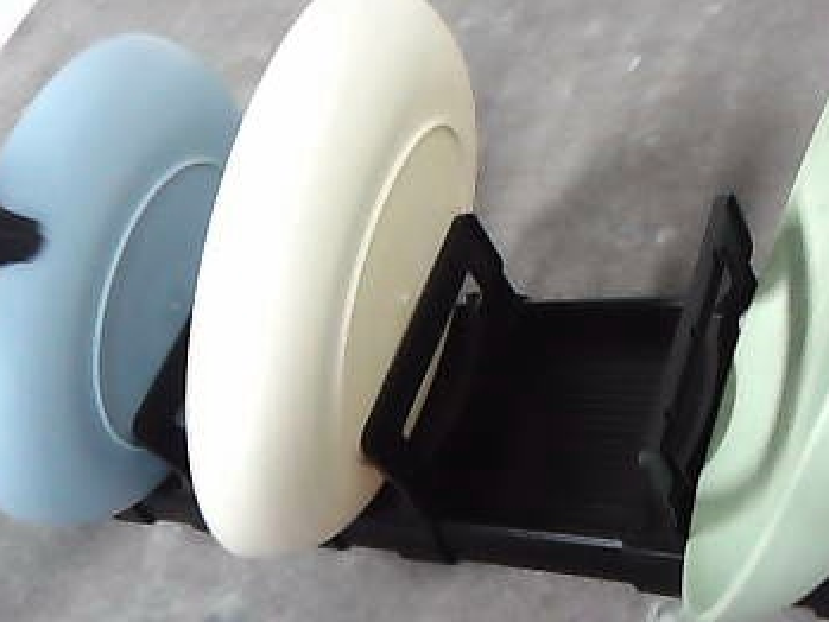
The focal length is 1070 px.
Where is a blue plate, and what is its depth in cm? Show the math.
Position in the image: (112, 157)
Edges: (32, 518), (132, 37)
Size in the image = √((132 − 32)² + (518 − 37)²) = 491 px
Physical size ≈ 18.4 cm
Depth = focal length × physical size ÷ size in the image = 1070 × 18.4 ÷ 491 = 40.1 cm
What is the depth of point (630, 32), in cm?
53.7
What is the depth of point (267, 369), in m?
0.29
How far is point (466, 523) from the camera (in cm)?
38.7
